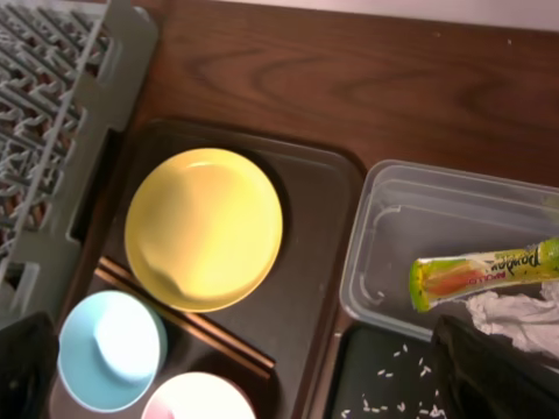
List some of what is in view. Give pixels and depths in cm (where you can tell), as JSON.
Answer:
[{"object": "clear tub", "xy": [417, 204]}, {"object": "wrapper", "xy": [486, 270], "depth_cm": 36.3}]

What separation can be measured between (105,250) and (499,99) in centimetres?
48.0

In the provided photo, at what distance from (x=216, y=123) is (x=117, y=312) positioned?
10.11 inches

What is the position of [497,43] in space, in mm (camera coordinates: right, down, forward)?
(239, -183, 441)

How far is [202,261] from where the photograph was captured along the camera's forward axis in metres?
0.427

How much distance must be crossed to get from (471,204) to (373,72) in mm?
184

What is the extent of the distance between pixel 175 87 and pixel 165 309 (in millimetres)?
284

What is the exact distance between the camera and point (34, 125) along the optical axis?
48.7 centimetres

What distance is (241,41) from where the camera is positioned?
1.609 feet

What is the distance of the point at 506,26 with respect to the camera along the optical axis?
0.442 meters

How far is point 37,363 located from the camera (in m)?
0.077

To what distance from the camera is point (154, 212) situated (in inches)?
17.57

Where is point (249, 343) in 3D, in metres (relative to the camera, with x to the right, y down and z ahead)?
(-0.033, 0.144, 0.403)

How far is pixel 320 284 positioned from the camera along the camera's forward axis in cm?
40.7

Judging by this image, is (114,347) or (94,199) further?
(94,199)

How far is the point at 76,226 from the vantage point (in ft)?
1.447

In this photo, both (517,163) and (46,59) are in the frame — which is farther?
(46,59)
